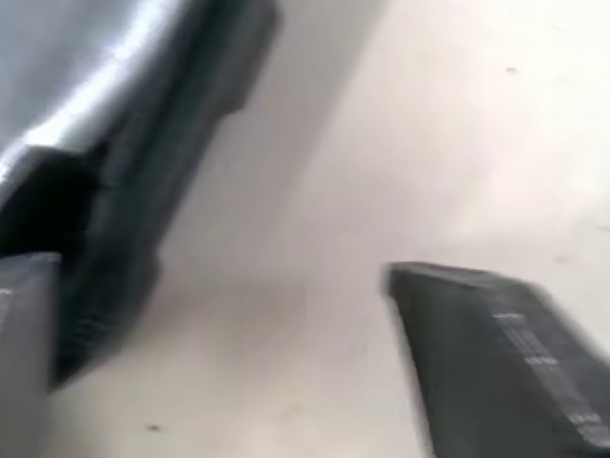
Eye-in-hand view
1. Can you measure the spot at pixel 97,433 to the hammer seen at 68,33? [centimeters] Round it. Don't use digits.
seven centimetres
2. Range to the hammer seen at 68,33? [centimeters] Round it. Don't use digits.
ten centimetres
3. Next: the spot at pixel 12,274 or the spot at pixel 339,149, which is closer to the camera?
the spot at pixel 12,274
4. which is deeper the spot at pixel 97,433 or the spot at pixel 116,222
the spot at pixel 97,433
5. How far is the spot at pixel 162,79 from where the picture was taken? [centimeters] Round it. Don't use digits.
ten centimetres
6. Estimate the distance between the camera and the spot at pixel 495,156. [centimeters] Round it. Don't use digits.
thirteen centimetres
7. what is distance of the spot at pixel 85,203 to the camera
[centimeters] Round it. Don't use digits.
eleven centimetres
